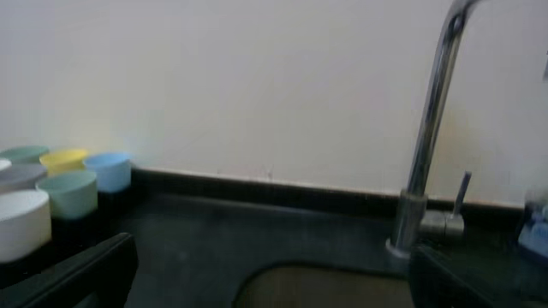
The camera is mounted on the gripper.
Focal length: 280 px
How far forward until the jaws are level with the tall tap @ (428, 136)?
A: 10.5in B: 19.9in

A

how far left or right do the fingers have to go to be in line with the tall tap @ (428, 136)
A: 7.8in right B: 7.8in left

A

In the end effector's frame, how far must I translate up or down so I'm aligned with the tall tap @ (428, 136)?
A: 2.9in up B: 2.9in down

B

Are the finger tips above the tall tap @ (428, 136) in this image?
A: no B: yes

A

